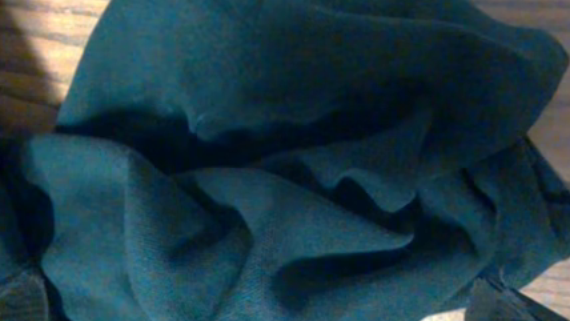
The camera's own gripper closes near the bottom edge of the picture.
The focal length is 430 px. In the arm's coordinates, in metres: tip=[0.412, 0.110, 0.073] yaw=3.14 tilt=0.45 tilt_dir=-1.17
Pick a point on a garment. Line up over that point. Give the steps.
Garment: at (283, 180)
Spot straight below the gripper: (278, 265)
Gap right in the image ≈ 0.000 m
Gap up in the image ≈ 0.025 m
Image right, in the arm's axes = (cos(yaw), sin(yaw)) = (cos(3.14), sin(3.14)) = (-1.000, 0.002)
Image up, in the arm's axes = (-sin(yaw), cos(yaw)) = (-0.002, -1.000)
Move = gap right × image right + gap up × image up = 0.000 × (-1.000, 0.002) + 0.025 × (-0.002, -1.000) = (0.000, -0.025) m
New position = tip + move = (0.412, 0.110) + (0.000, -0.025) = (0.412, 0.085) m
Distance to move = √(0.000² + (-0.025)²) = 0.025 m
Lined up already (within 0.02 m)? 0.025 ≥ 0.02, so no
